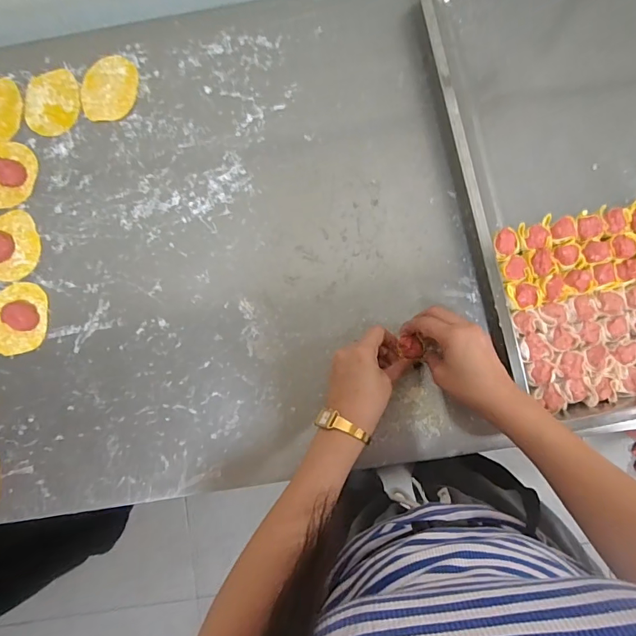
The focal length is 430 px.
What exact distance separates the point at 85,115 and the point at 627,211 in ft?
2.176

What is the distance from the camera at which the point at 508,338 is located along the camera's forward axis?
439 millimetres

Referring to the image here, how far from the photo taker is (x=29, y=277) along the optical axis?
0.543 metres

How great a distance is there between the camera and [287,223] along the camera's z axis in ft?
1.740

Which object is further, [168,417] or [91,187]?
[91,187]

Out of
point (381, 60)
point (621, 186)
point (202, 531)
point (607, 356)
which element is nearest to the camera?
point (607, 356)

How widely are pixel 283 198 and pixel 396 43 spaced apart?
0.246 m

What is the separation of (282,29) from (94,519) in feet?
3.937

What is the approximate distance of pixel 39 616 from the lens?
1.300m

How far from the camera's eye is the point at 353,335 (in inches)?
19.70

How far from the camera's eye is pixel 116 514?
1206 mm

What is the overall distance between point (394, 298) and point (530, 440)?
0.707 ft

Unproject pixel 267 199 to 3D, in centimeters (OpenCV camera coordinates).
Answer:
(-6.0, -14.3, 53.7)

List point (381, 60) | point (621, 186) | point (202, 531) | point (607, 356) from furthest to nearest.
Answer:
point (202, 531), point (381, 60), point (621, 186), point (607, 356)

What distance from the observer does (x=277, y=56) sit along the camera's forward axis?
0.563 m

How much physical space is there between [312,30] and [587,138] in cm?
36.9

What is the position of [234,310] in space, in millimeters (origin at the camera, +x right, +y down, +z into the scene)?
(-97, -7, 517)

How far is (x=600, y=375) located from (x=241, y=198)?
459 mm

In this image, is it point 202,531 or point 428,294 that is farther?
point 202,531

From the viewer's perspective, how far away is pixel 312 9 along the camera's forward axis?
0.570m

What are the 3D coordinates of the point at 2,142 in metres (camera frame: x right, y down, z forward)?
(-0.395, -0.217, 0.570)

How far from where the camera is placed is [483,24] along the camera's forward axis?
53.9 cm

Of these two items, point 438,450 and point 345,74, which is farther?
point 345,74
